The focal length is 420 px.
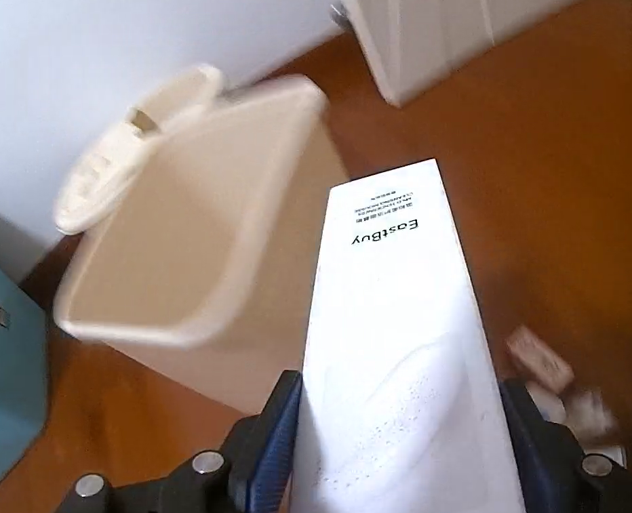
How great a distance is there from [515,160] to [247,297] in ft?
1.510

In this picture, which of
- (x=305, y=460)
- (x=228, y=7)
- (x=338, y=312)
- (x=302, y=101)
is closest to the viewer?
(x=305, y=460)

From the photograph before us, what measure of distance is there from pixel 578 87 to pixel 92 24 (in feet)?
2.756

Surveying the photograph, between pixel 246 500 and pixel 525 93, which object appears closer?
pixel 246 500

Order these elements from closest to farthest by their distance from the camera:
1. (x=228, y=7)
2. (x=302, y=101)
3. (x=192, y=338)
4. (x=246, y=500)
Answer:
(x=246, y=500) < (x=192, y=338) < (x=302, y=101) < (x=228, y=7)

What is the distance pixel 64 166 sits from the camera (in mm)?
719

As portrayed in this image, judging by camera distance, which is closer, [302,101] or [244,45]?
[302,101]

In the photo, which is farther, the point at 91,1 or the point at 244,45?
the point at 244,45

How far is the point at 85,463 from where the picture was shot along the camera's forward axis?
519mm

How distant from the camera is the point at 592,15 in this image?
2.140ft

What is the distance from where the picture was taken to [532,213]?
45.2cm

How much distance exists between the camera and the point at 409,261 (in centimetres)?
13.5

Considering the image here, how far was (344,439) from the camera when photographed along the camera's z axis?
9.2cm

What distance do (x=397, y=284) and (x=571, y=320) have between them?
1.085 feet

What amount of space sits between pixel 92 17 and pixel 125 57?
10.8 centimetres

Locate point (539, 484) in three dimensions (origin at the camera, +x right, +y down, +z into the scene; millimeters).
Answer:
(41, 45, 64)

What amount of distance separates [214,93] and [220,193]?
23.1 cm

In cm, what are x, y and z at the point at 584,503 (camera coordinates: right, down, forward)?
(4.7, 4.6, 5.5)

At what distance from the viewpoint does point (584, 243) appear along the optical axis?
0.399m

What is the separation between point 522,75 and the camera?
2.013 ft

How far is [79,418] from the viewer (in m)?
0.577

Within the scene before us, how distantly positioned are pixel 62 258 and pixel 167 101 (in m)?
0.422

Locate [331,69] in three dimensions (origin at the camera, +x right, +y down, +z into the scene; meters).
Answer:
(0.020, -0.407, 0.851)
